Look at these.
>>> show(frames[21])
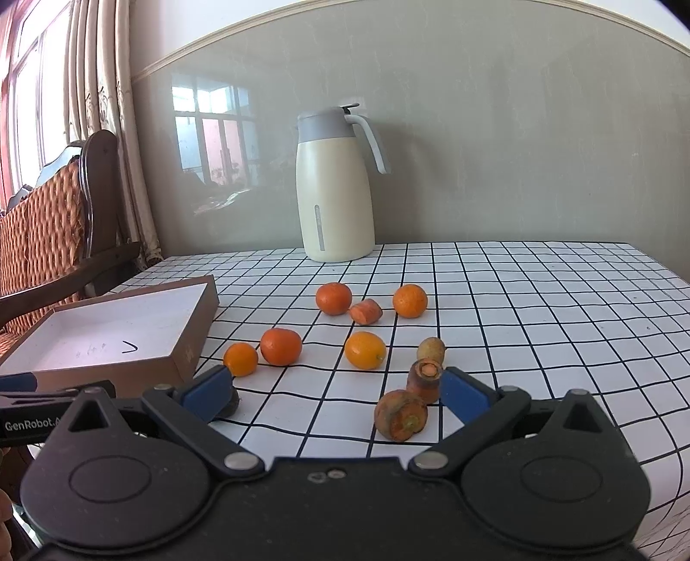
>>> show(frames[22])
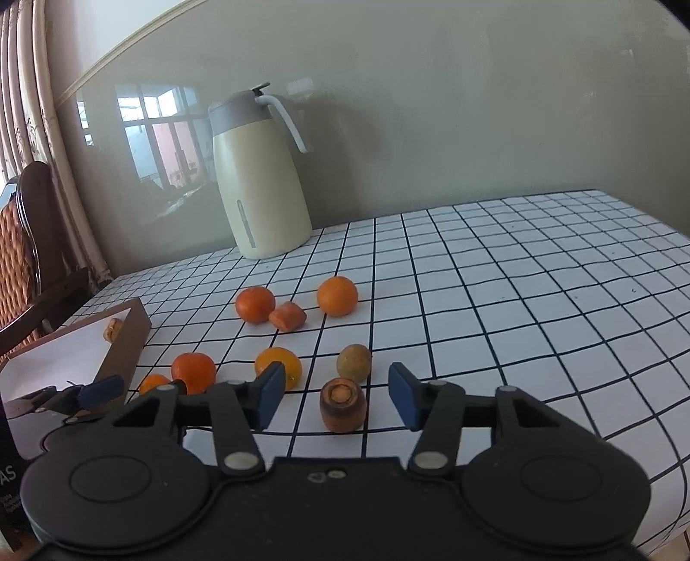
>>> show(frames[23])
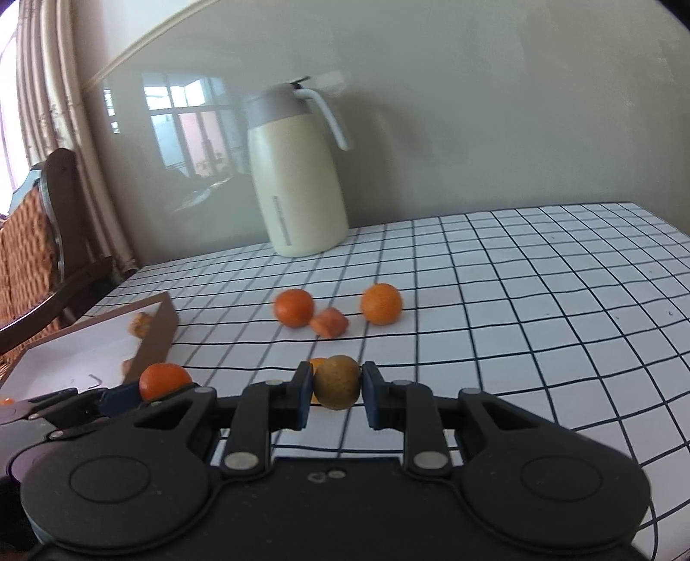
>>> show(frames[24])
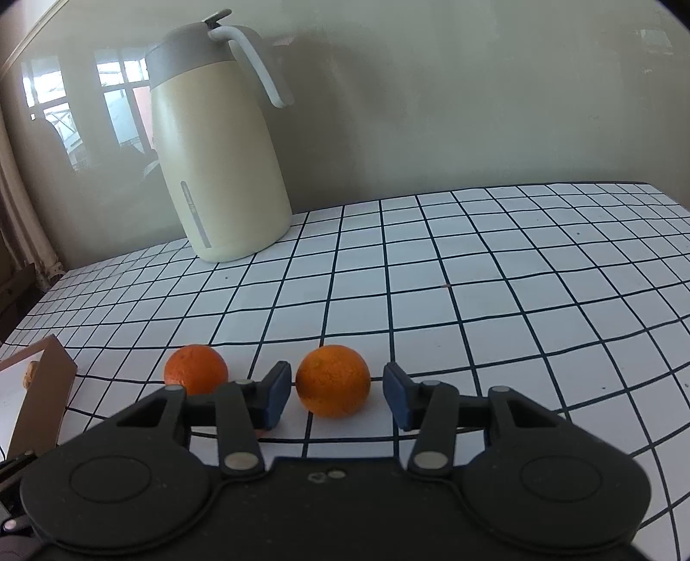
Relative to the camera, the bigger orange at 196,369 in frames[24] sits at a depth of 6.8 inches.
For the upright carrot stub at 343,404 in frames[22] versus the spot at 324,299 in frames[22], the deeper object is the spot at 324,299 in frames[22].
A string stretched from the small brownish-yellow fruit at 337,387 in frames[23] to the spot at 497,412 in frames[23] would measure 2.6 inches.
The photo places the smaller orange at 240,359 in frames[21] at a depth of 11.0 inches.
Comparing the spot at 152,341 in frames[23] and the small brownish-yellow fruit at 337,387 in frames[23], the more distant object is the spot at 152,341 in frames[23].
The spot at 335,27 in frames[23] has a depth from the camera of 16.6 inches.
